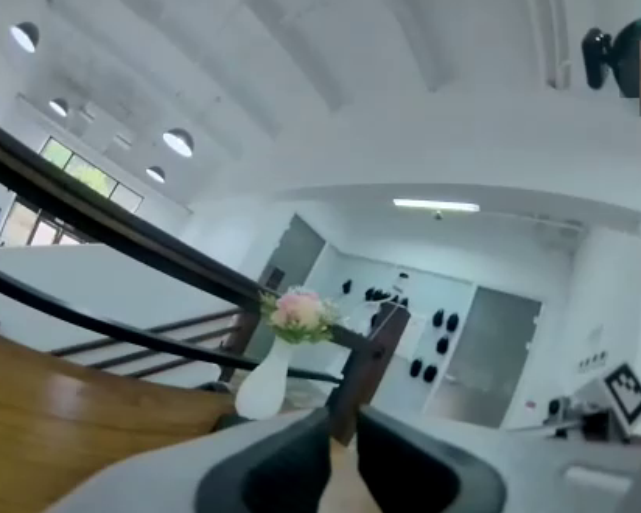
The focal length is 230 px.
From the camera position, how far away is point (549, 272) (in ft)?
7.438

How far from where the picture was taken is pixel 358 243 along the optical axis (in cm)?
428.4

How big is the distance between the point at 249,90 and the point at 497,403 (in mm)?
5529

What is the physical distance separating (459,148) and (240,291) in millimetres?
1889

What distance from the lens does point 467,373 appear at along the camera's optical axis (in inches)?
92.75

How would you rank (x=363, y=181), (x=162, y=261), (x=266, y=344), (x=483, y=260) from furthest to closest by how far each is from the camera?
1. (x=266, y=344)
2. (x=483, y=260)
3. (x=363, y=181)
4. (x=162, y=261)

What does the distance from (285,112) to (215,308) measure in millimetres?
3246

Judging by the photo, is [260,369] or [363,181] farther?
[363,181]

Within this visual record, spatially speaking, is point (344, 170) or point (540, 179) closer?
point (540, 179)

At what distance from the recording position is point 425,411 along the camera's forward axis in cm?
241.2

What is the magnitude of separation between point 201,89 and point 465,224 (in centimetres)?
478.9

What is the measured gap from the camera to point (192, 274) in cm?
51.3

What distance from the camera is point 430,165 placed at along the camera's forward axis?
67.41 inches

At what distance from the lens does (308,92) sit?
10.336 ft

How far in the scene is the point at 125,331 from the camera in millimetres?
424

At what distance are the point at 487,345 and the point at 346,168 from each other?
267.1 cm

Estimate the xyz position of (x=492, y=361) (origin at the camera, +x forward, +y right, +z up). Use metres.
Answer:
(2.249, 2.086, -1.218)

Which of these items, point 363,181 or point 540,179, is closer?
point 540,179

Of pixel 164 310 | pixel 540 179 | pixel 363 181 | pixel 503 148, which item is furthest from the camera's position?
pixel 363 181

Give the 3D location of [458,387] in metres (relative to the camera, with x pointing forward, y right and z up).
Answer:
(2.336, 1.702, -1.584)

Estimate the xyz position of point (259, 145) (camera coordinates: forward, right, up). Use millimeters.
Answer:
(4432, -1194, 2184)

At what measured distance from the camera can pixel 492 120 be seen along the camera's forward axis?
155.4 cm

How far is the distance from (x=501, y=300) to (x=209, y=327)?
3426 millimetres
